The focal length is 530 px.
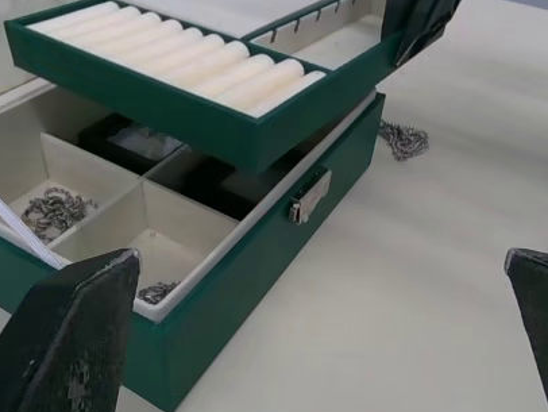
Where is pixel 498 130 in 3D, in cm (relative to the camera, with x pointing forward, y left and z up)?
(41.2, -17.6, 5.9)

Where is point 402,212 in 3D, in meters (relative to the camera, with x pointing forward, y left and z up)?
(0.336, -0.082, -0.004)

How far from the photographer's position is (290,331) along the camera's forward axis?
10.28 inches

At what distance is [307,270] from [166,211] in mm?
82

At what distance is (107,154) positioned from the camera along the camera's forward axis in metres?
0.32

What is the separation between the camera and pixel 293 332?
26.1 cm

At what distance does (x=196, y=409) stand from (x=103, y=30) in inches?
7.83

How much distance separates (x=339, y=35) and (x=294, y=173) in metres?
0.14

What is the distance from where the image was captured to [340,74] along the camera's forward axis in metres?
0.26

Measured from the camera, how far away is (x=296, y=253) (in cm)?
28.9

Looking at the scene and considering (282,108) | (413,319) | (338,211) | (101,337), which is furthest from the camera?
(338,211)

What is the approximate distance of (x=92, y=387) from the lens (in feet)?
0.24

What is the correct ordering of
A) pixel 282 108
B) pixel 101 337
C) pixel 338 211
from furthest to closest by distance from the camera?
pixel 338 211
pixel 282 108
pixel 101 337

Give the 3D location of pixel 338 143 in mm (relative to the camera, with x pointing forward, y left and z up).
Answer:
(278, -33, 33)

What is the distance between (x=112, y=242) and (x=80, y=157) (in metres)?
0.06

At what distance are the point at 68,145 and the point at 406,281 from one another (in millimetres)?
204

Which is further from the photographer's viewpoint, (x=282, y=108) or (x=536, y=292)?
(x=282, y=108)

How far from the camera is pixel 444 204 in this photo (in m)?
0.35

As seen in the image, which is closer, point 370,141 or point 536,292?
point 536,292

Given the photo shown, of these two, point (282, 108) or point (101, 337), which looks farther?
point (282, 108)

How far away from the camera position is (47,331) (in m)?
0.07

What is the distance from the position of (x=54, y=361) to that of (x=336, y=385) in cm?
19.6

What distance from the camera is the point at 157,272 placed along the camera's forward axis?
276 millimetres
